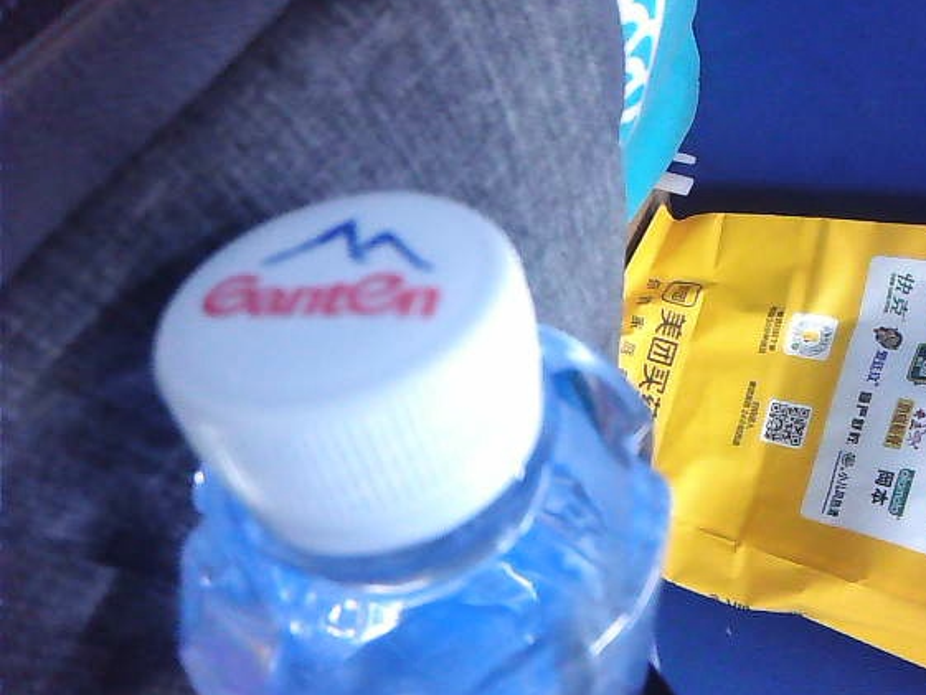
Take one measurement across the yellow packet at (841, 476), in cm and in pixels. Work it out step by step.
Real size ~ 16.8 cm
Endpoints: (832, 625), (857, 222)
Size in the image = sqrt((857 - 832)**2 + (625 - 222)**2) = 404 px
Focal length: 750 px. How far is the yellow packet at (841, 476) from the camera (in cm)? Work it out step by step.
Depth = focal length * real size / size in the image = 750 * 16.8 / 404 = 31.2 cm
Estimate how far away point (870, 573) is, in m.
0.283
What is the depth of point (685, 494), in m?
0.329
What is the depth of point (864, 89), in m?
0.280
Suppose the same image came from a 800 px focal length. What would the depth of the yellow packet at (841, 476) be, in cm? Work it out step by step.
Depth = focal length * real size / size in the image = 800 * 16.8 / 404 = 33.3 cm
